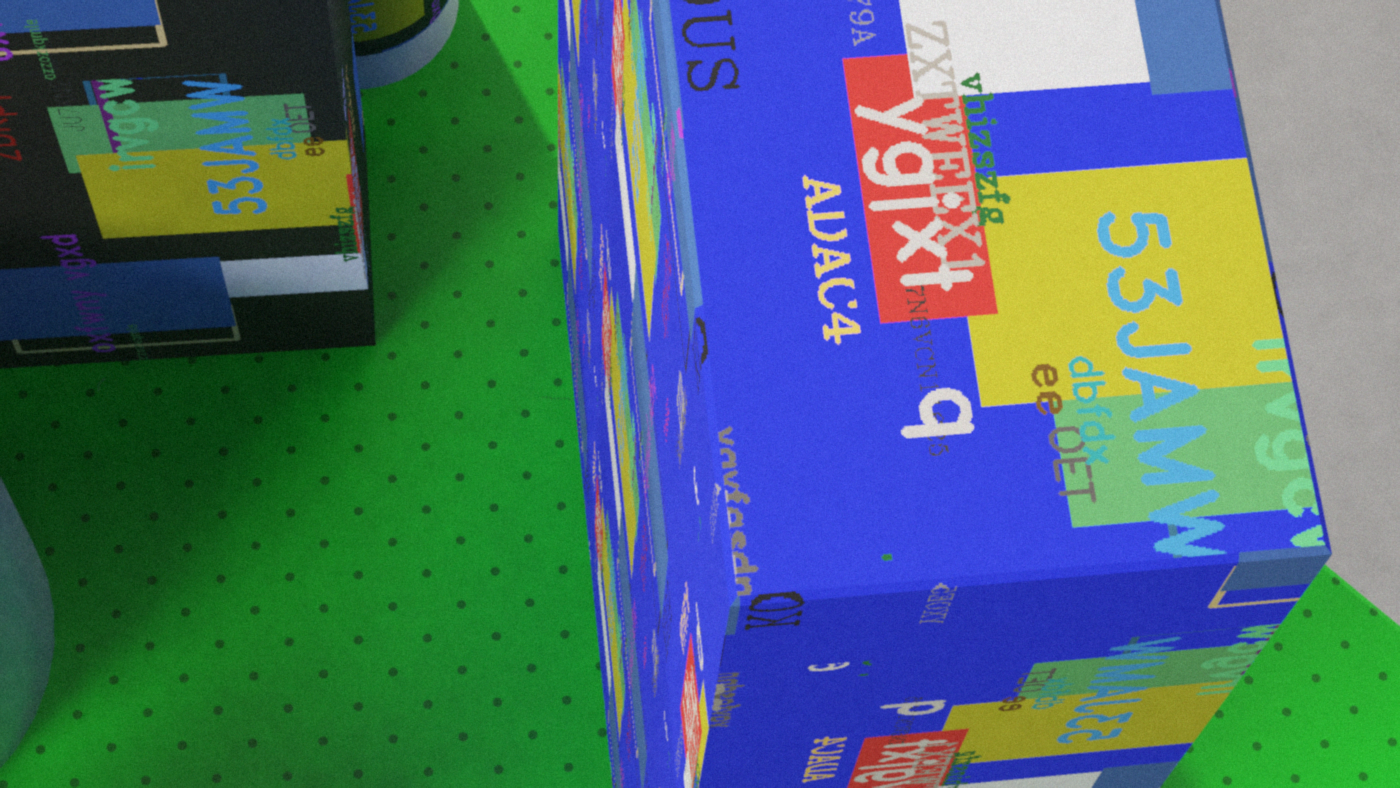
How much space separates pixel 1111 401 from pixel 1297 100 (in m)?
1.394

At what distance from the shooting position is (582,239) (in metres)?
0.527

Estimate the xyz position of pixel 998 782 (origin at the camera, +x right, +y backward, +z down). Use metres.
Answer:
(0.037, -0.360, 0.049)

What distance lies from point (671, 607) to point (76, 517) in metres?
0.271

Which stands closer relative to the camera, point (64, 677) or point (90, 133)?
point (90, 133)

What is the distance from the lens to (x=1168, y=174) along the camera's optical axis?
11.96 inches

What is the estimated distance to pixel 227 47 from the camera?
50.2 cm

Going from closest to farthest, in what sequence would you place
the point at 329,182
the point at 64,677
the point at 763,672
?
the point at 763,672, the point at 329,182, the point at 64,677

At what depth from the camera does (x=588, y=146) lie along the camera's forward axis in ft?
1.573

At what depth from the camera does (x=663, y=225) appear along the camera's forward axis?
0.329 meters

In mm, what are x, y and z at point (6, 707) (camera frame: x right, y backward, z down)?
(-137, -569, 62)

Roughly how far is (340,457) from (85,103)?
0.124m

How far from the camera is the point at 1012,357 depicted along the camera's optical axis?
0.295 m

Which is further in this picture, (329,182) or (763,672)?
(329,182)

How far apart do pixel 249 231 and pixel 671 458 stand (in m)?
0.241

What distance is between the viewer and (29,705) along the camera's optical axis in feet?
1.912

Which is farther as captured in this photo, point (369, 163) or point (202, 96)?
point (369, 163)

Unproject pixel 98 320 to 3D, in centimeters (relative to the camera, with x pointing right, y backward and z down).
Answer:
(-12.6, -60.0, -1.5)

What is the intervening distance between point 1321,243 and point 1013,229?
1348 millimetres

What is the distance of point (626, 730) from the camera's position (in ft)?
1.676

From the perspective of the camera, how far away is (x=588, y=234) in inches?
19.82

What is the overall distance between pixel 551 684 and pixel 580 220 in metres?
0.115

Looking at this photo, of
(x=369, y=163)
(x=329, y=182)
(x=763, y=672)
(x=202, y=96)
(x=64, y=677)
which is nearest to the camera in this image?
(x=763, y=672)
